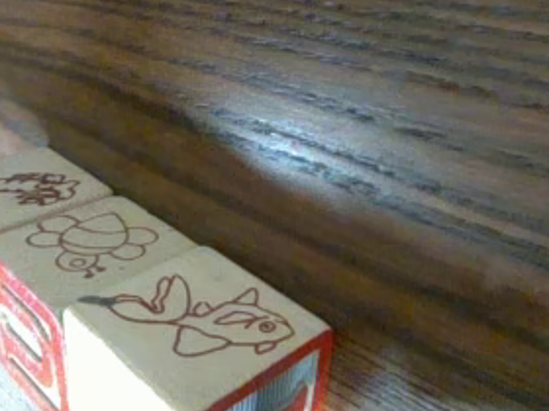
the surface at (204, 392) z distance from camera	8.4 centimeters
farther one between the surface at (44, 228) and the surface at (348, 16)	the surface at (44, 228)
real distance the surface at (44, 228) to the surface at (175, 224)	2.4 centimeters
